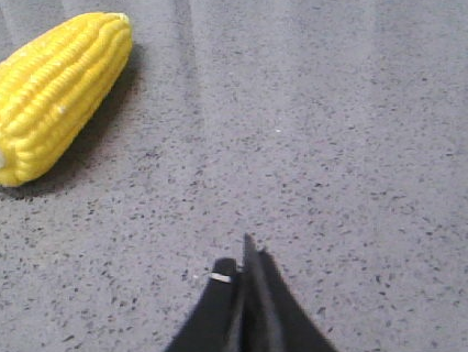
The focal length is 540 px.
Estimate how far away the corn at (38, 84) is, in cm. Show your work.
Physical size ~ 4.9 cm
Endpoints: (10, 56), (83, 129)
Size in the image = sqrt((83 - 10)**2 + (129 - 56)**2) = 103 px
Depth = focal length * physical size / size in the image = 540 * 4.9 / 103 = 25.7 cm
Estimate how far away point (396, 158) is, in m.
0.26
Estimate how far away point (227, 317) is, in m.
0.09
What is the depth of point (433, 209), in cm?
22.4
